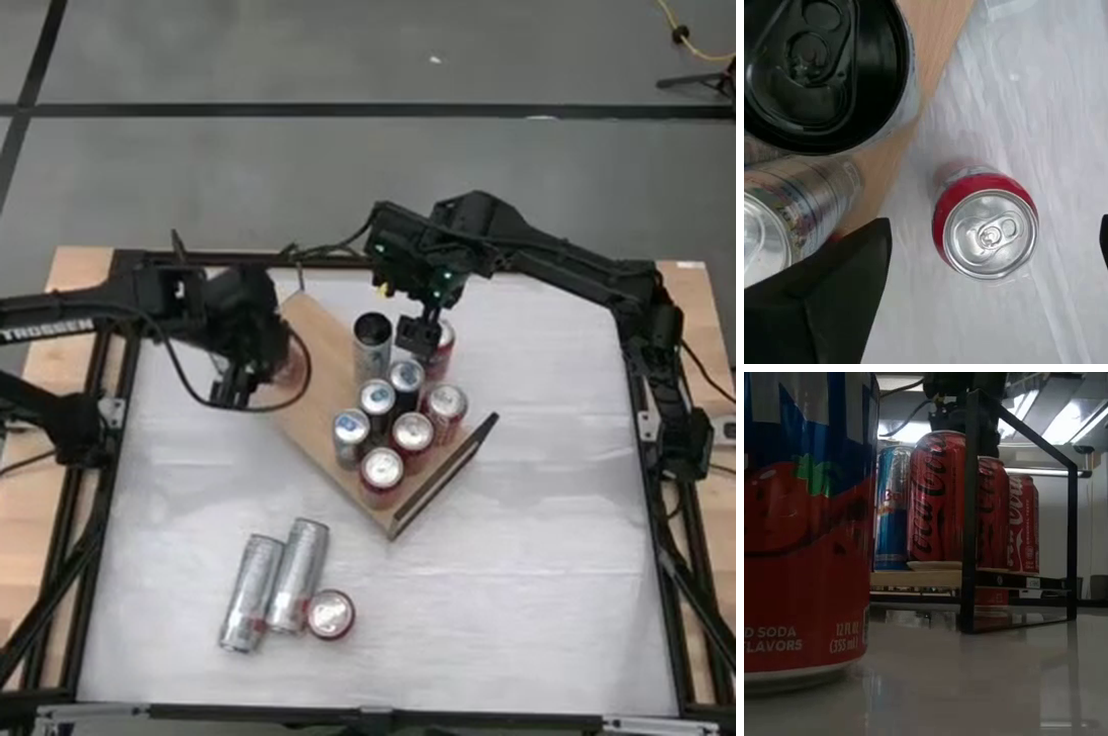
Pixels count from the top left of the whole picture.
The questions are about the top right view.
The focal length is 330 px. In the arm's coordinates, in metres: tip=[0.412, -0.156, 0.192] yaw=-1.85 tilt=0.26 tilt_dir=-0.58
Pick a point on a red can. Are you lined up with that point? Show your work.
Red can: at (986, 235)
Going straight down, the gripper lands at: (972, 199)
Error right in the image ≈ 0.008 m
Error up in the image ≈ -0.021 m
Image right, in the arm's axes = (cos(yaw), sin(yaw)) = (cos(-1.85), sin(-1.85)) = (-0.276, -0.961)
Image up, in the arm's axes = (-sin(yaw), cos(yaw)) = (0.961, -0.276)
Move = error right × image right + error up × image up = 0.008 × (-0.276, -0.961) + (-0.021) × (0.961, -0.276) = (-0.022, -0.002) m
New position = tip + move = (0.412, -0.156) + (-0.022, -0.002) = (0.390, -0.158) m
Distance to move = √((-0.022)² + (-0.002)²) = 0.022 m
Lined up (within 0.02 m)? 0.022 ≥ 0.02, so no
